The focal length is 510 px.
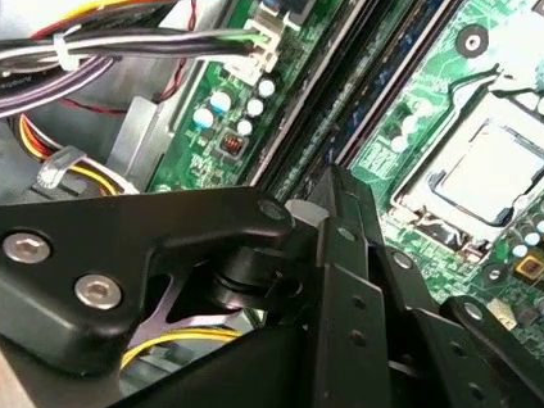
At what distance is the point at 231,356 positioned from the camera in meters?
0.08

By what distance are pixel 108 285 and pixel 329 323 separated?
0.116 feet

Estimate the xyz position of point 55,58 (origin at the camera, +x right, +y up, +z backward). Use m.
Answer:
(-0.060, 0.040, -0.147)

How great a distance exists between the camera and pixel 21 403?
6.9cm

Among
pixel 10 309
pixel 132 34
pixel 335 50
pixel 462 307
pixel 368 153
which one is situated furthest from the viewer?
pixel 368 153

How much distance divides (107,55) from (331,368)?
0.11 meters

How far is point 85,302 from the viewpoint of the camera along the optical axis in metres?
0.07

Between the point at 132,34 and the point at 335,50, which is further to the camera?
the point at 335,50

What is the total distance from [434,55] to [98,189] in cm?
14.0

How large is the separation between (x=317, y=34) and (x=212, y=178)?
0.246ft

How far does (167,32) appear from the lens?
149mm

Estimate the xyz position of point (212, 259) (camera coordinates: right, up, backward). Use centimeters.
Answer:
(-1.3, -1.2, -11.0)

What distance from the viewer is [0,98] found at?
0.15 metres

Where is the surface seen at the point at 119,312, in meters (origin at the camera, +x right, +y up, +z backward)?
(-0.022, -0.016, -0.073)

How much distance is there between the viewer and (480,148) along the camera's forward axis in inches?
7.74

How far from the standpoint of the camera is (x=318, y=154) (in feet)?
0.67

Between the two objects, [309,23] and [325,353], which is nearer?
[325,353]

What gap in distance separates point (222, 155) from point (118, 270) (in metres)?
0.14

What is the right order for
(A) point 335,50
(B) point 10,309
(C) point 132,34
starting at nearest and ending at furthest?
(B) point 10,309, (C) point 132,34, (A) point 335,50

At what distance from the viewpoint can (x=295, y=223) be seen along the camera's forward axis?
12.9 cm

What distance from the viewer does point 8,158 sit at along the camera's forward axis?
0.653 ft
